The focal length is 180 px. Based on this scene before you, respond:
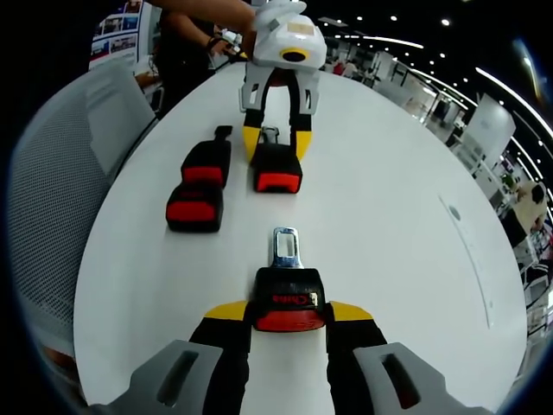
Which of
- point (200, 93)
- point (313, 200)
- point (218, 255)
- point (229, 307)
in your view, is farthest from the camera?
point (200, 93)

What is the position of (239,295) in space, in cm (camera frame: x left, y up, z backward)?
(3.4, -6.6, -13.5)

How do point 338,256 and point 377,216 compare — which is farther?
point 377,216

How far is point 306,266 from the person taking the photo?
0.160m

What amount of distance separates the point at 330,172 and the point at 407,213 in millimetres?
134

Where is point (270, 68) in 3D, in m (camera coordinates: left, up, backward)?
(0.015, 0.179, -0.174)

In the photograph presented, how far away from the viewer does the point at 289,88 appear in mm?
209

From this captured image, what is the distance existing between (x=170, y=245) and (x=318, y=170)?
20.5 centimetres

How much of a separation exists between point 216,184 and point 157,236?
81 mm

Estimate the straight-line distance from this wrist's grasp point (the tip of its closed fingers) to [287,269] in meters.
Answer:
0.022

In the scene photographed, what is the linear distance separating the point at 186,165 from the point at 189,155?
0.83 inches

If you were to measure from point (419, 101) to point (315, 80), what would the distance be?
18.909 ft

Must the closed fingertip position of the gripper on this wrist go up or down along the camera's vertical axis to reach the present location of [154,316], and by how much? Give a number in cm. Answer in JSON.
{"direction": "down", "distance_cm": 2.3}

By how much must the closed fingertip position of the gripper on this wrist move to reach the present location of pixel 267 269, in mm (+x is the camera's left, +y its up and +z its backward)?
(15, 22, -1)

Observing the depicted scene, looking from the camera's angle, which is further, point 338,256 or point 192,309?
point 338,256

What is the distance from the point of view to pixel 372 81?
3.336 metres

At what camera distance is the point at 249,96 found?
186 millimetres

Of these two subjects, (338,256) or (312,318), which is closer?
(312,318)

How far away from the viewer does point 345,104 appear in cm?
51.9

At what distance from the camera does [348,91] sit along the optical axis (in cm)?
72.2

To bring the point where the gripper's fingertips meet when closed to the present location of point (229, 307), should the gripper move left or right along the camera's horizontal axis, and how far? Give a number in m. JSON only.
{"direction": "left", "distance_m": 0.034}

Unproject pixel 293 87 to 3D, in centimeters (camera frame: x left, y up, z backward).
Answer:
(-1.5, 16.8, -20.3)

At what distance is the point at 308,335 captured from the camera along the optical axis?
0.402 feet

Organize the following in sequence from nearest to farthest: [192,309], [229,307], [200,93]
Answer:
1. [229,307]
2. [192,309]
3. [200,93]

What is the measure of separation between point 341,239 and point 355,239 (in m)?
0.017

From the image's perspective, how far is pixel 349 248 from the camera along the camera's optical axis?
17.9 centimetres

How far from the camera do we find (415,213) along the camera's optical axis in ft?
0.770
